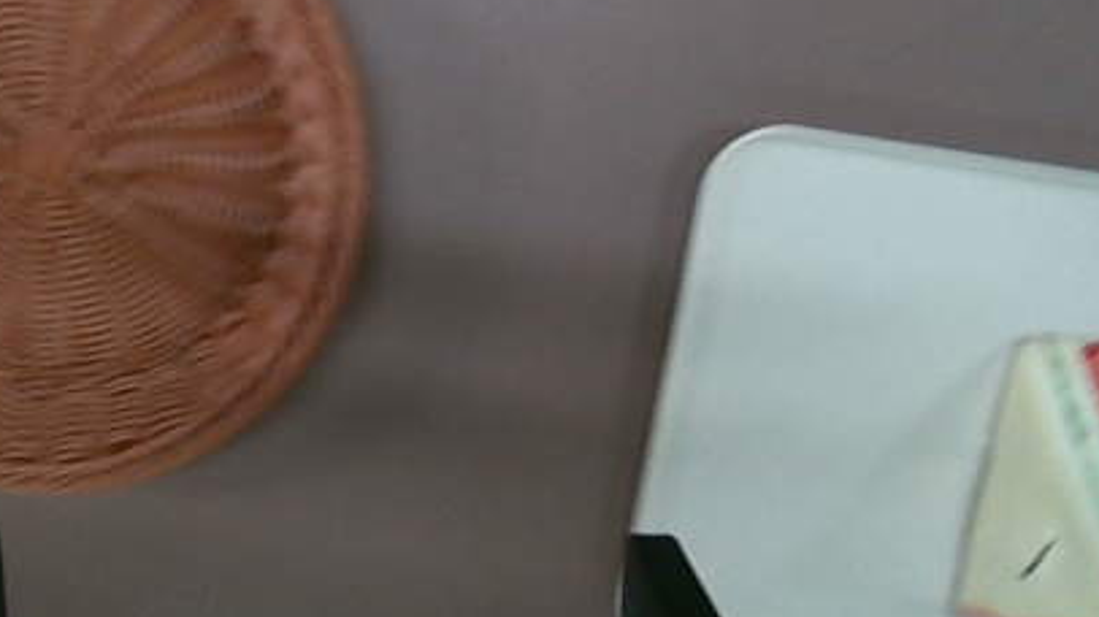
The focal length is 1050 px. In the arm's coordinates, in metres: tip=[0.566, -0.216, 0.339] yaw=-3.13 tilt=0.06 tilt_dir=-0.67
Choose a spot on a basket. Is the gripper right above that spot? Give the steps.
Basket: at (28, 115)
Where the gripper would land: (406, 231)
Gap right in the picture ≈ -0.172 m
Gap up in the picture ≈ 0.056 m
Picture right, in the arm's axes = (cos(yaw), sin(yaw)) = (cos(-3.13), sin(-3.13)) = (-1.000, -0.012)
Picture up, in the arm's axes = (-sin(yaw), cos(yaw)) = (0.012, -1.000)
Move = gap right * picture right + gap up * picture up = -0.172 * (-1.000, -0.012) + 0.056 * (0.012, -1.000) = (0.173, -0.054) m
New position = tip + move = (0.566, -0.216) + (0.173, -0.054) = (0.739, -0.270) m
Length of the move = sqrt(0.173^2 + (-0.054)^2) = 0.181 m
Lined up (within 0.02 m)? 0.181 >= 0.02, so no
